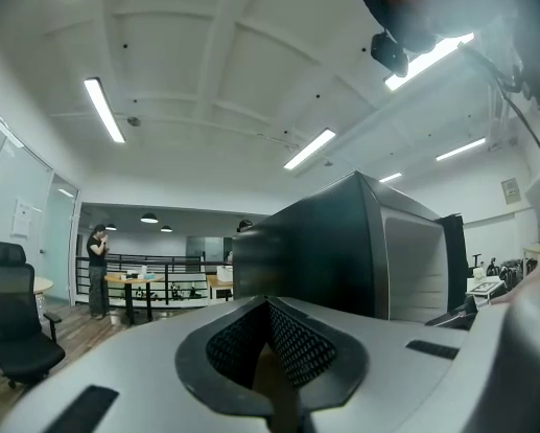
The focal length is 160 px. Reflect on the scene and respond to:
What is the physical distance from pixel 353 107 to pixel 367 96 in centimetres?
31.7

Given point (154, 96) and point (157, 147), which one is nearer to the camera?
point (154, 96)

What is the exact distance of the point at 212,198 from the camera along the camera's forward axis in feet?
11.03

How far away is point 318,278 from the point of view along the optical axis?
11.4 cm

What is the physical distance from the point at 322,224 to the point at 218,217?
4754 millimetres

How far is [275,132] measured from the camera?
3166 millimetres

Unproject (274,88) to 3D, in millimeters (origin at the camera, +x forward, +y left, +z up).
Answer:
(2191, -86, 2116)

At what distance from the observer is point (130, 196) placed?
2559 mm

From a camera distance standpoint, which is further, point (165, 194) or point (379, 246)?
point (165, 194)

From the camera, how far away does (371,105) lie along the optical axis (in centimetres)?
225.9

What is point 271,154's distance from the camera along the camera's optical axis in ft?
12.78

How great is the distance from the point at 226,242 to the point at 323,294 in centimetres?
471.4

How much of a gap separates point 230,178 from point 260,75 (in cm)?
223.5

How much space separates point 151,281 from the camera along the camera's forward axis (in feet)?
6.74

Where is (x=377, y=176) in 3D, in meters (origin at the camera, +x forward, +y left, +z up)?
(4.329, -3.356, 1.260)

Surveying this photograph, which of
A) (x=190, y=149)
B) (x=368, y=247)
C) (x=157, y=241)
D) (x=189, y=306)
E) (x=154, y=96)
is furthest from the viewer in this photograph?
(x=157, y=241)

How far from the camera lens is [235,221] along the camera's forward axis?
4.79m

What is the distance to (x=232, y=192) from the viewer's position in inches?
141.33

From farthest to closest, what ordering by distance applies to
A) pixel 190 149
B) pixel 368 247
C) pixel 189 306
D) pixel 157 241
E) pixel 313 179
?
pixel 313 179 → pixel 157 241 → pixel 190 149 → pixel 189 306 → pixel 368 247

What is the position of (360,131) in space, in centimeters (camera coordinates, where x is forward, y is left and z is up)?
(287.3, -193.7, 181.1)

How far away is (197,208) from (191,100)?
211.1 centimetres

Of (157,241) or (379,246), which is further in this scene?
(157,241)

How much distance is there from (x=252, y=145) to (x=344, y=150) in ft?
7.29
